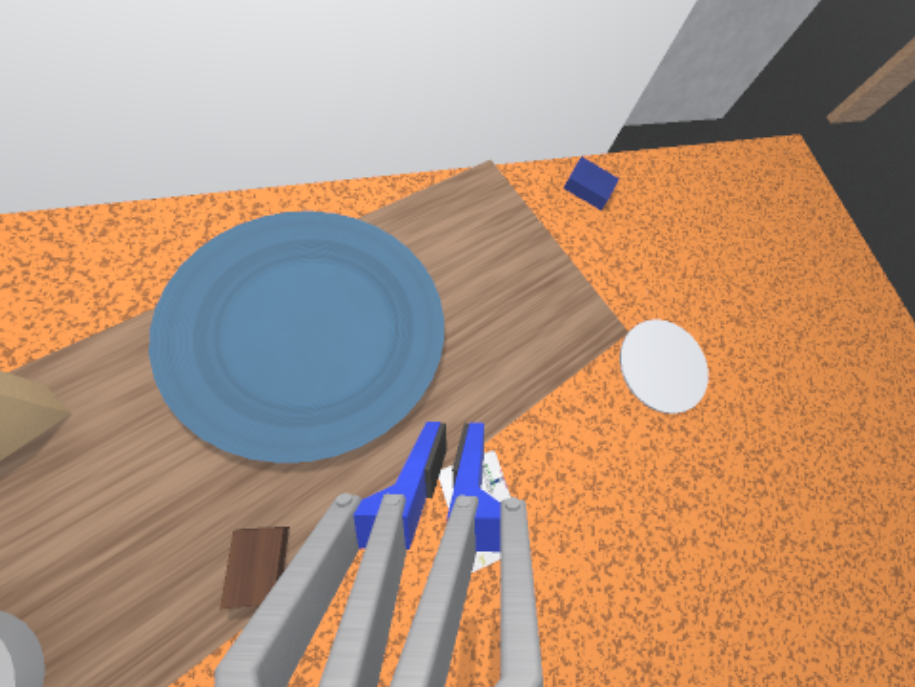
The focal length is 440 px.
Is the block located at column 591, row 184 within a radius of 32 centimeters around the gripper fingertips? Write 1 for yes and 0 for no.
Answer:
0
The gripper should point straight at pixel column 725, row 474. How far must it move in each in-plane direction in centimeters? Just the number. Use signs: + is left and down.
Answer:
(-23.2, 19.3)
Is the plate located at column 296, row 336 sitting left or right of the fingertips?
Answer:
left
